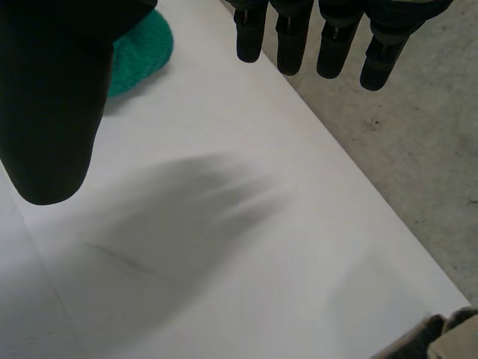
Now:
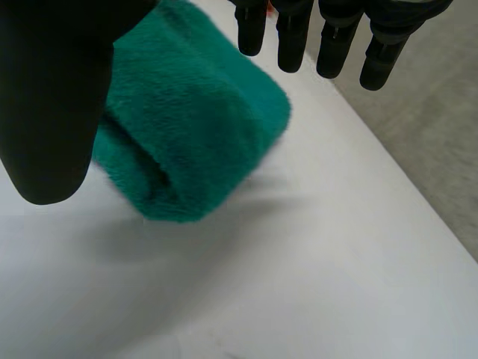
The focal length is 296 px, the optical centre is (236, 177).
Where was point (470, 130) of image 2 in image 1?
[357, 60]
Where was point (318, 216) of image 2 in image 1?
[204, 137]
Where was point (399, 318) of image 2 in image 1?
[279, 216]
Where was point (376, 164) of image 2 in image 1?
[278, 97]
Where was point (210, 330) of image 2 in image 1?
[72, 226]
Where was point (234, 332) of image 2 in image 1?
[99, 227]
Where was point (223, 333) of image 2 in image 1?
[87, 228]
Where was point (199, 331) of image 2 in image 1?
[58, 227]
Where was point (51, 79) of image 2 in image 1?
on the gripper
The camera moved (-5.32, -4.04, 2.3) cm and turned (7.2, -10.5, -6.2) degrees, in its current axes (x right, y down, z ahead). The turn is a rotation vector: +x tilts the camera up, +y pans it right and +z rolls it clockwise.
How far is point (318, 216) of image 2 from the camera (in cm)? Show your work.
Same point in image 1: (204, 137)
Lens distortion: small
Corrected for the turn = (204, 137) rotated by (-7.2, 10.5, 6.2) degrees = (261, 174)
Disparity in x = 261 - 318 = -57 px
Pixels from centre = 261 - 236 = 25 px
Depth = (focal length * move right - pixels from centre * move ahead) / disparity = (296 * (-5.32) - 25 * 2.3) / (-57) = (-1574.72 - 57.5) / (-57) = -1632.22 / (-57) = 28.6 cm
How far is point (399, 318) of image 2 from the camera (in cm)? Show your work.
Same point in image 1: (279, 216)
Lens distortion: small
Corrected for the turn = (279, 216) rotated by (-7.2, 10.5, 6.2) degrees = (331, 265)
Disparity in x = 331 - 399 = -68 px
Pixels from centre = 331 - 236 = 95 px
Depth = (focal length * move right - pixels from centre * move ahead) / disparity = (296 * (-5.32) - 95 * 2.3) / (-68) = (-1574.72 - 218.5) / (-68) = -1793.22 / (-68) = 26.4 cm
